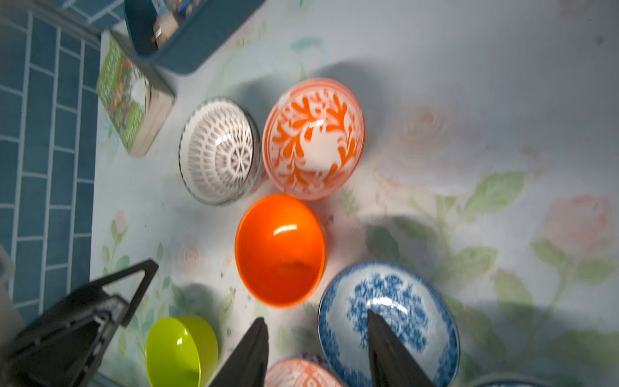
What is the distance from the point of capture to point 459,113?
0.726ft

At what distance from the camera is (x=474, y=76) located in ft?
0.714

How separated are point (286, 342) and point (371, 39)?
1.216ft

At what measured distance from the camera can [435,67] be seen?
0.232 metres

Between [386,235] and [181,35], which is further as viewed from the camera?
[181,35]

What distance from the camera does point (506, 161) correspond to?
20.4 centimetres

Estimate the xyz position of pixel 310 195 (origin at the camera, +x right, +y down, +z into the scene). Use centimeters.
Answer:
(-0.2, -0.4, 22.1)

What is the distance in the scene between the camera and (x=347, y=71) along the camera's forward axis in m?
0.271

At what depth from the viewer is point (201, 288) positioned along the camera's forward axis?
0.351 meters

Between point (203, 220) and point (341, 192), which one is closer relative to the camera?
point (341, 192)

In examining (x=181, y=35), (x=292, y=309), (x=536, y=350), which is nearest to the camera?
(x=536, y=350)

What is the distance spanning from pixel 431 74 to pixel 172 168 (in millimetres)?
420

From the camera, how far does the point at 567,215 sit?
18.6cm

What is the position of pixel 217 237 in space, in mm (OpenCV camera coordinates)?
(-149, 55, 343)

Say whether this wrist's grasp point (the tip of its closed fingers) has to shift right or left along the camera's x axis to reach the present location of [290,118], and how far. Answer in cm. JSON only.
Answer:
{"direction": "left", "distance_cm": 2.6}

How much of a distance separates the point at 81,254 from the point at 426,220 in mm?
748

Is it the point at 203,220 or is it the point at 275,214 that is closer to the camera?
the point at 275,214

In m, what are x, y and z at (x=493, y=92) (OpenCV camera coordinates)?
(0.176, -0.098, 0.211)

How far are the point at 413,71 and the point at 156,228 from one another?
46.9 centimetres

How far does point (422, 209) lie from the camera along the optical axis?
0.756 ft

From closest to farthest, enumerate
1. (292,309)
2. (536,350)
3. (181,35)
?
(536,350)
(292,309)
(181,35)

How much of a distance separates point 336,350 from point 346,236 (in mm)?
109

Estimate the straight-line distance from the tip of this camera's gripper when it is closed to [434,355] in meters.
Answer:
0.159

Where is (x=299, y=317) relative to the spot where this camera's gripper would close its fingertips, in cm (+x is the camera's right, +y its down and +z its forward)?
(-1.8, 9.1, 18.6)

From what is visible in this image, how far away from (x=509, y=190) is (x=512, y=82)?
9.5 cm

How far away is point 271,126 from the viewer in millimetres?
243

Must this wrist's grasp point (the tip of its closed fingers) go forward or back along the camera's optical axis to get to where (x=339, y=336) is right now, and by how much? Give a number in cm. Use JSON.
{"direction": "forward", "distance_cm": 12.4}
